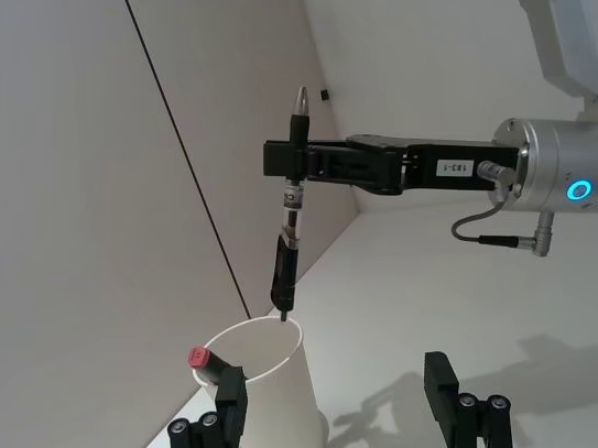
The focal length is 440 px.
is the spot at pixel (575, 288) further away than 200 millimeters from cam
Yes.
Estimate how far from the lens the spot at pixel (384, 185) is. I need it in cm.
Approx. 23.9 centimeters.
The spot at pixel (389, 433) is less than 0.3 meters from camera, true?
No.
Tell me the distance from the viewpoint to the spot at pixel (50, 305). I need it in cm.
Approx. 38.3 centimeters.
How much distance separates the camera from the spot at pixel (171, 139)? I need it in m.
Approx. 0.523 meters.
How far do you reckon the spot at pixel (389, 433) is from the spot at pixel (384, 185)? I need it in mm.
Approx. 243 millimeters.
